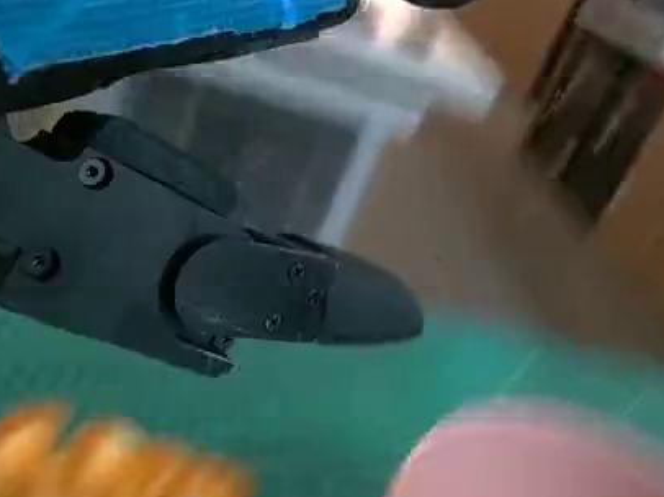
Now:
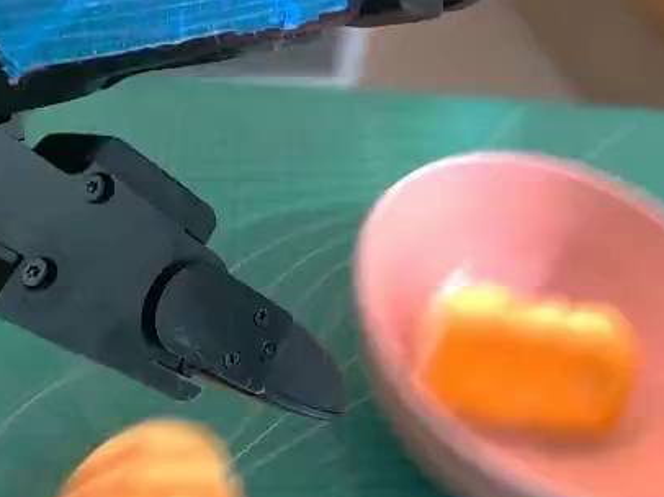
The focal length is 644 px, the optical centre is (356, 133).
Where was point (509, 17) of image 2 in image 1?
[480, 252]
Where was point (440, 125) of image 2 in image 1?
[444, 360]
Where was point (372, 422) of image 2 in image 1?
out of view
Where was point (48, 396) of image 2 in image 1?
out of view
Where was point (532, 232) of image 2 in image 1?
out of view
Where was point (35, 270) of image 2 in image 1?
on the gripper
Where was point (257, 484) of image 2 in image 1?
out of view
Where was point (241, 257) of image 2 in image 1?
out of view
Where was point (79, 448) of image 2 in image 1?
out of view
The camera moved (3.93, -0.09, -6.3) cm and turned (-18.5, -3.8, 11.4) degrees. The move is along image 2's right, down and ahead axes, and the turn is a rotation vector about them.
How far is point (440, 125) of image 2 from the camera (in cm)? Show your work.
Match in image 1: (444, 360)
Lens distortion: small
Without the rotation = (444, 360) rotated by (18.5, 3.8, -11.4) degrees = (504, 121)
Shift in x = 504 - 440 = 64 px
Pixels from centre = 504 - 356 = 148 px
Depth = (focal length * move right - pixels from centre * move ahead) / shift = (644 * 3.93 - 148 * (-6.3)) / 64 = (2530.92 - (-932.4)) / 64 = 3463.32 / 64 = 54.1 cm
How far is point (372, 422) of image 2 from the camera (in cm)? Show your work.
Match in image 1: out of view, so can't triangulate
Estimated depth ~ 32.6 cm
